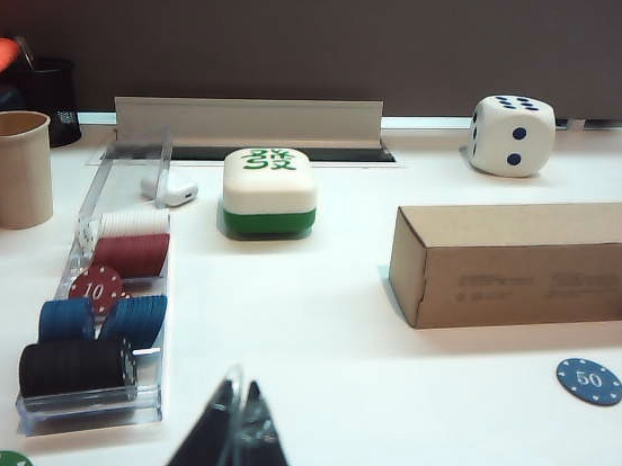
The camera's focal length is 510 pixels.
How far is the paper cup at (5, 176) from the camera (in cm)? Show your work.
Real size ≈ 10.9 cm
Opposite edges: (3, 112), (7, 229)
Apparent size = √((7 - 3)² + (229 - 112)²) = 117 px
Depth = focal length · real size / apparent size = 510 · 10.9 / 117 = 47.5 cm
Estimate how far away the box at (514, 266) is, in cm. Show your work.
Real size ≈ 9.1 cm
Opposite edges: (513, 204), (515, 324)
Apparent size = √((515 - 513)² + (324 - 204)²) = 120 px
Depth = focal length · real size / apparent size = 510 · 9.1 / 120 = 38.7 cm
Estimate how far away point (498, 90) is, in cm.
74.8
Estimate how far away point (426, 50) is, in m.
0.712
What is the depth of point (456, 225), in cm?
37.1
